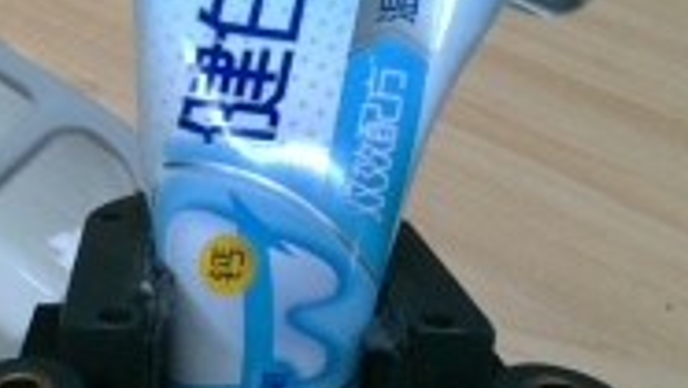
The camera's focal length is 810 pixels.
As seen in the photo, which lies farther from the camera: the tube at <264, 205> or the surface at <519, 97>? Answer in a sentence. The surface at <519, 97> lies farther out.
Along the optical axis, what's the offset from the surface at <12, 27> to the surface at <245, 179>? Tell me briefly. Roughly -239 mm.
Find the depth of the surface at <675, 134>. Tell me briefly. Depth: 328 mm.
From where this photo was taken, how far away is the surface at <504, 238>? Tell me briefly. 293 mm or so.
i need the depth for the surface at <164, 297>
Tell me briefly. Close to 82 mm.
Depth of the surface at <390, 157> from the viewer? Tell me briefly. 84 mm or so.
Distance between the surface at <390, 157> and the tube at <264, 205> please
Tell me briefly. Straight line: 14 mm.
